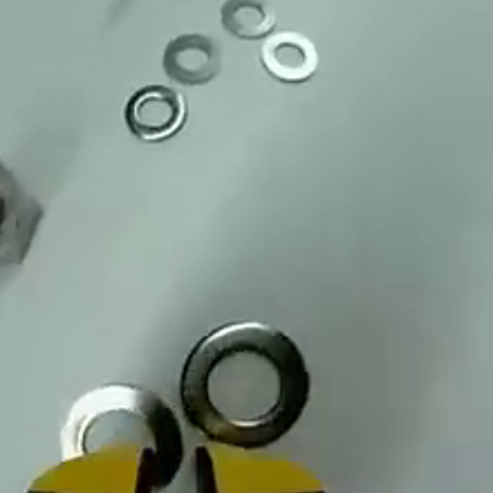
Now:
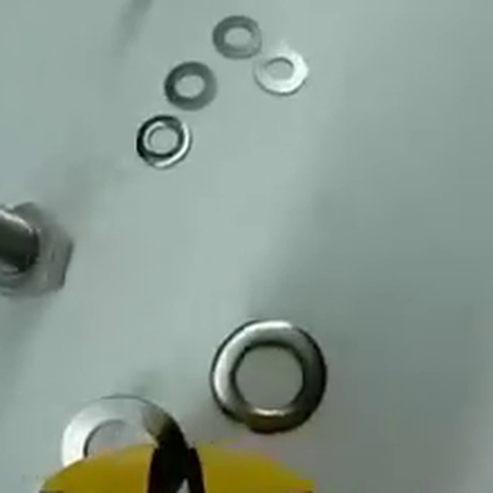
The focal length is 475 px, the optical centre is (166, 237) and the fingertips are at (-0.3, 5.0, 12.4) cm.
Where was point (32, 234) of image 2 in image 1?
out of view
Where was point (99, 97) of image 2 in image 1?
[90, 58]
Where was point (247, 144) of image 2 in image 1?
[246, 128]
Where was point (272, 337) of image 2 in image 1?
[252, 341]
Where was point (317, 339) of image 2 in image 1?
[300, 348]
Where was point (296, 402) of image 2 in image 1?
[272, 415]
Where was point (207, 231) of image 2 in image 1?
[193, 218]
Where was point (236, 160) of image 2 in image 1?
[232, 143]
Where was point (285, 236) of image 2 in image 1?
[277, 232]
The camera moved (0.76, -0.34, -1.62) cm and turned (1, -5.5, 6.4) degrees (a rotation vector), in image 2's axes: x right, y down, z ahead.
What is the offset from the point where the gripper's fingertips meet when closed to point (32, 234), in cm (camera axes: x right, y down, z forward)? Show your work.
Match in image 1: out of view, so can't triangulate
Estimated depth: about 15.6 cm
Right of the camera = (x - centre x) * depth / focal length = (32 - 166) * 15.6 / 475 = -4.4 cm
Down from the camera = (y - centre y) * depth / focal length = (234 - 237) * 15.6 / 475 = -0.1 cm
Offset = (right, down, depth) - fingertips = (-4.4, -0.1, 15.6) - (-0.3, 5.0, 12.4) = (-4.1, -5.1, 3.2) cm
Would closing now pinch that exact spot? no
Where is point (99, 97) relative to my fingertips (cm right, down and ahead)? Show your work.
Match in image 1: (90, 58)
Lens distortion: too large to triangulate
Estimated depth: about 17.9 cm
Right of the camera: about -2.6 cm
Down from the camera: about -5.5 cm
Offset = (right, down, depth) - fingertips = (-2.6, -5.5, 17.9) - (-0.3, 5.0, 12.4) = (-2.3, -10.5, 5.5) cm
Would closing now pinch that exact spot? no
